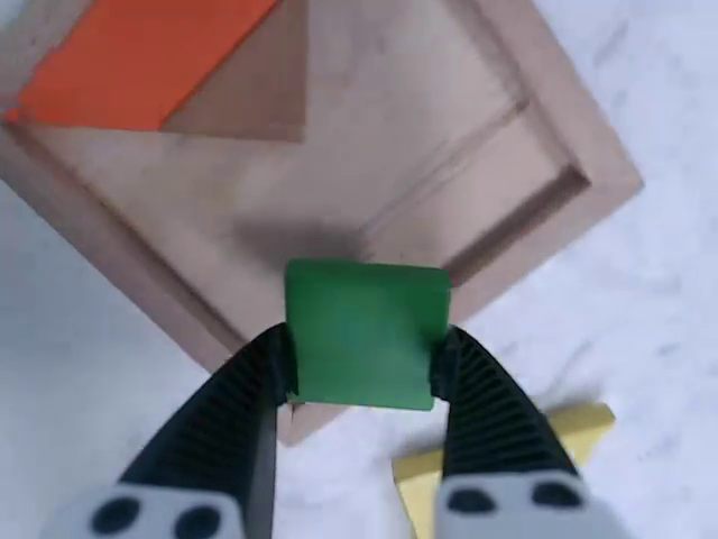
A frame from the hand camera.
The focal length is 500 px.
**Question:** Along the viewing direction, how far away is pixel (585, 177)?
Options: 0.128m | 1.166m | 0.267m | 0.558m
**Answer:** 0.128m

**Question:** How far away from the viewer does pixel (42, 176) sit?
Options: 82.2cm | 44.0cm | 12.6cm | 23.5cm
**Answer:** 12.6cm

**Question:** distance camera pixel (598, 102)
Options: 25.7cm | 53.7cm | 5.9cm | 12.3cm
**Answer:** 12.3cm

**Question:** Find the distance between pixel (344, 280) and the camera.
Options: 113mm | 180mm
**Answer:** 113mm

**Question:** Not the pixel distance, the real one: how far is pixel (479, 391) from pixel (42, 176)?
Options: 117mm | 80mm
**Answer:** 117mm

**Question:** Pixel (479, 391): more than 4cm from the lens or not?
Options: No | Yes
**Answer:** Yes

